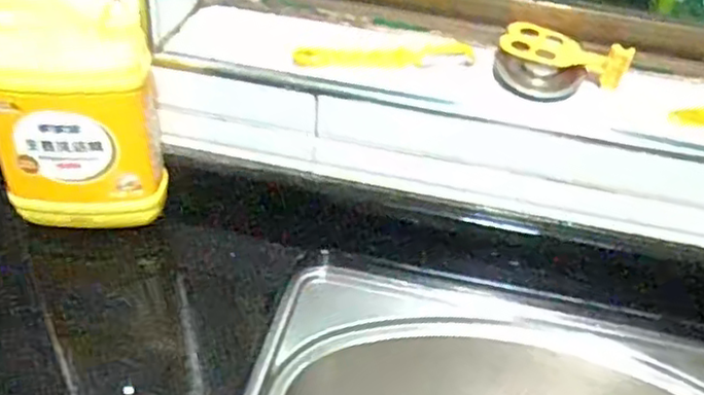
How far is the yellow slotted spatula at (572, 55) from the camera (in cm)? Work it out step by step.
Edges: (500, 36), (627, 71)
Real size: about 12.7 cm
Size in pixels = sqrt((627 - 500)^2 + (71 - 36)^2) = 132 px
Focal length: about 710 px
Depth = focal length * real size / size in pixels = 710 * 12.7 / 132 = 68.3 cm
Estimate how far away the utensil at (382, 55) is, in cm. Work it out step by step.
Edges: (291, 59), (474, 53)
Real size: about 17.8 cm
Size in pixels = sqrt((474 - 291)^2 + (59 - 53)^2) = 183 px
Depth = focal length * real size / size in pixels = 710 * 17.8 / 183 = 69.1 cm
